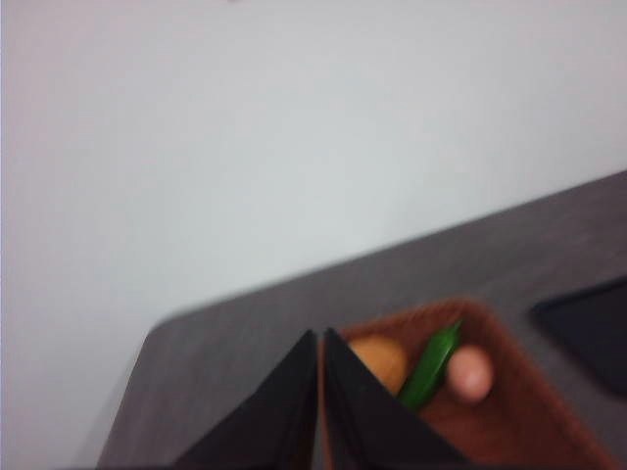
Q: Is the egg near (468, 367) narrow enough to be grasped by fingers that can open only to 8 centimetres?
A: yes
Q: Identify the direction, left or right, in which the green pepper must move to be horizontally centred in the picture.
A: left
